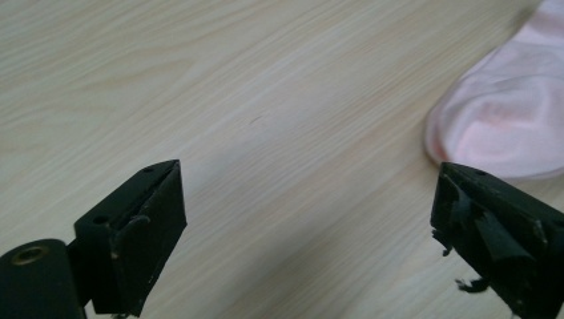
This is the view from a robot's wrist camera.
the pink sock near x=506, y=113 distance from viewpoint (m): 0.157
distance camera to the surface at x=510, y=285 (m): 0.066
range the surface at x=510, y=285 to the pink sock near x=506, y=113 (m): 0.128
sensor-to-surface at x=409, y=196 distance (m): 0.156
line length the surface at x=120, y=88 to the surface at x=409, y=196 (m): 0.181
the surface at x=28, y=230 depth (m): 0.144
